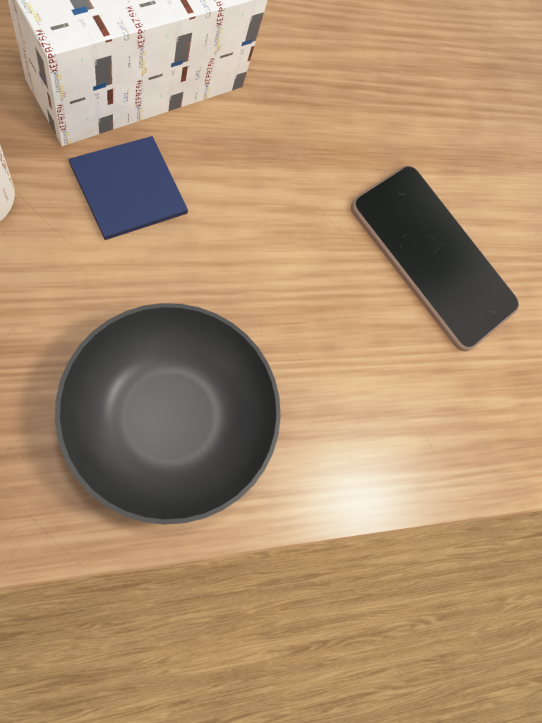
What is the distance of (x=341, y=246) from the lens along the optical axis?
18.61 inches

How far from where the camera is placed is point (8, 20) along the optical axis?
1.469 feet

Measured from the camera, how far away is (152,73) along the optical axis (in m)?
0.409

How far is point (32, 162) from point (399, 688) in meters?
1.045

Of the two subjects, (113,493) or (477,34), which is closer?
(113,493)

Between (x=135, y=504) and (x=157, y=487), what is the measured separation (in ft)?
0.073

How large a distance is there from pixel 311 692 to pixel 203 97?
3.157 ft

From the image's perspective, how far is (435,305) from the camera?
0.472 m

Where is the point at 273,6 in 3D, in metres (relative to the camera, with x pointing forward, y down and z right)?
(0.515, -0.319, 0.002)

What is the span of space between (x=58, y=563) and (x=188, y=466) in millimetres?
101

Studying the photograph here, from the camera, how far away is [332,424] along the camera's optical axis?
0.434 meters

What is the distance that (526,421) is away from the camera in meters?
0.476

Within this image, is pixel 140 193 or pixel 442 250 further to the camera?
pixel 442 250

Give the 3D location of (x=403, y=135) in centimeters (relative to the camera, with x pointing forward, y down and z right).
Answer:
(51.6, -20.4, 11.9)

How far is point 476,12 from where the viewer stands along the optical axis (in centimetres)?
57.6

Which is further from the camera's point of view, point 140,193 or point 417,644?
point 417,644

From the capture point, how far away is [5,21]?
44.7 cm
